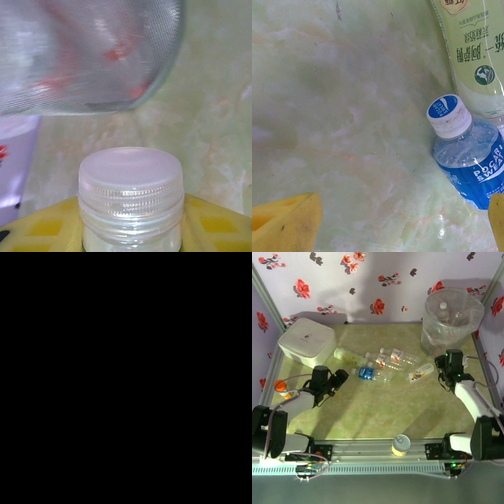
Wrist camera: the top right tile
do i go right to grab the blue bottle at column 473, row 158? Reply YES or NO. YES
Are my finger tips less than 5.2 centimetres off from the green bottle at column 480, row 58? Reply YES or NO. NO
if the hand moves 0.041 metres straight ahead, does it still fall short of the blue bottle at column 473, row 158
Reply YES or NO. YES
